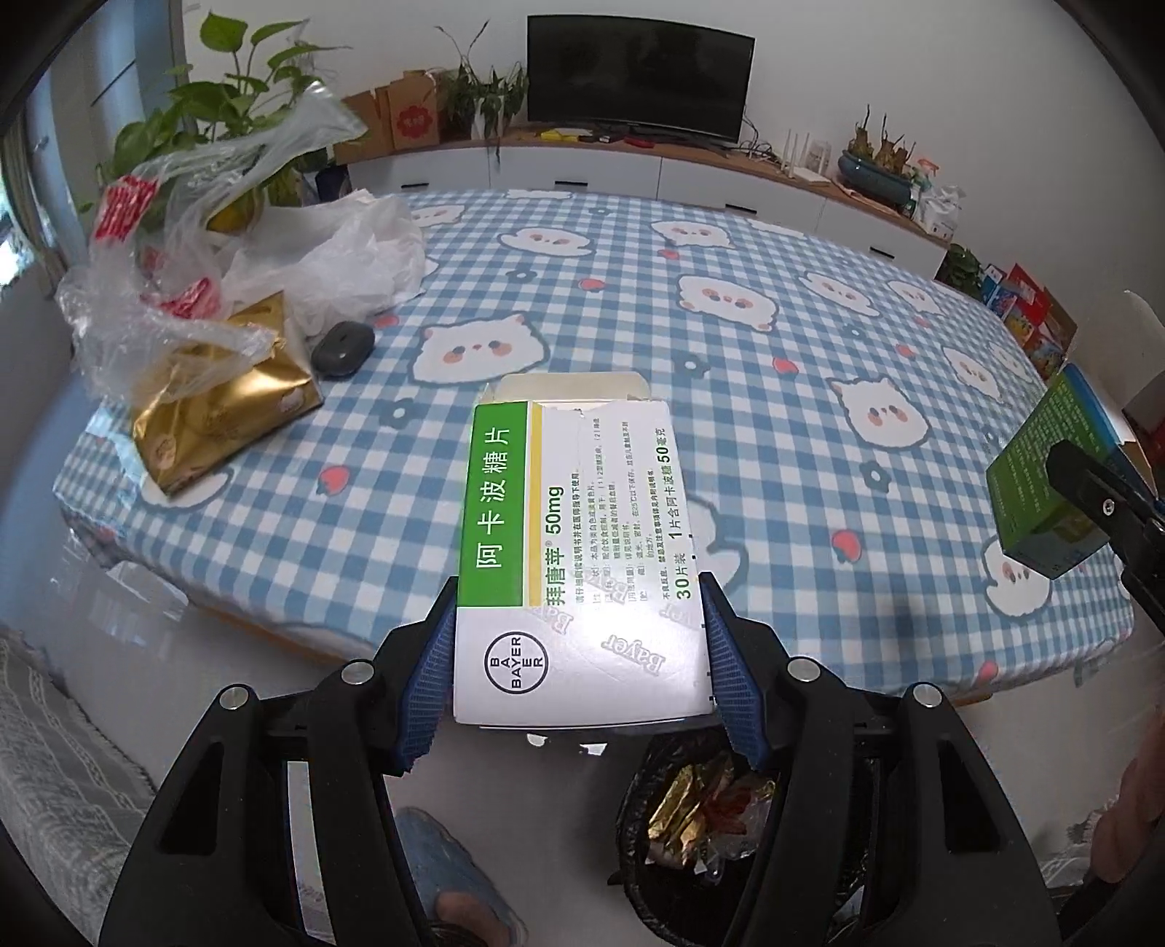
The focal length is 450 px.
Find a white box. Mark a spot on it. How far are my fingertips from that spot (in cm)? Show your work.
Where the fingertips would meet: at (577, 595), depth ≈ 13.1 cm
White box: at (576, 554), depth ≈ 10.9 cm
Ahead = object depth − fingertip depth = 10.9 − 13.1 = -2.2 cm
Right of the fingertips ≈ 0.0 cm
Down from the fingertips ≈ -1.6 cm
Total distance = √(ahead² + right² + down²) = √((-2.2)² + 0.0² + (-1.6)²) = 2.7 cm
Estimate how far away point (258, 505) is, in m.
0.242
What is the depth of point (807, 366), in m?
0.340
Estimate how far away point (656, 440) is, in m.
0.128
